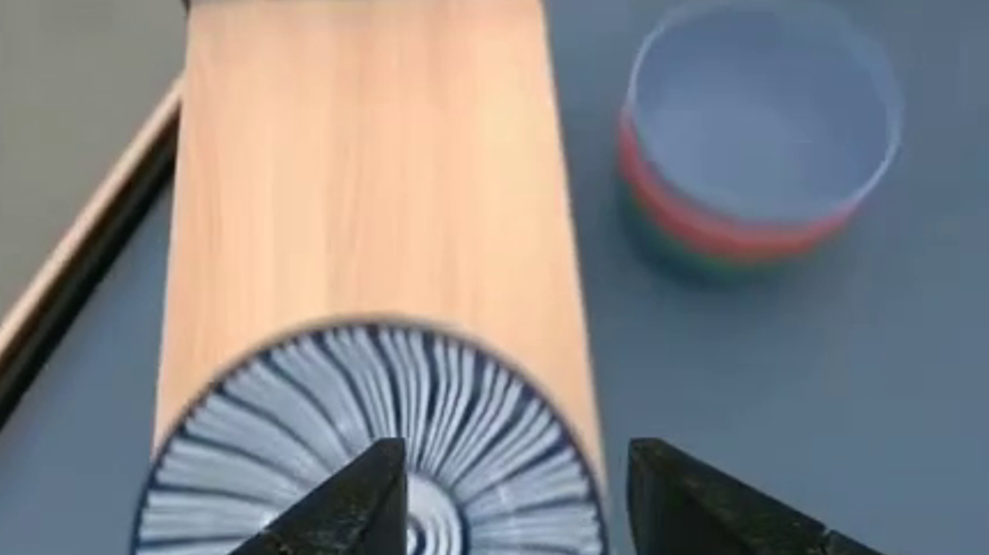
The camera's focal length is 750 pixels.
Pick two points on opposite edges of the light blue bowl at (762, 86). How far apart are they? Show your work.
True span ~ 15.0 cm
Opposite edges: (629, 100), (899, 121)
Span in the image = sqrt((899 - 629)**2 + (121 - 100)**2) = 271 px
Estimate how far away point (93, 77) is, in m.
1.731
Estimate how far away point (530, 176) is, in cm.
37.6
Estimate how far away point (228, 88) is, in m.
0.390
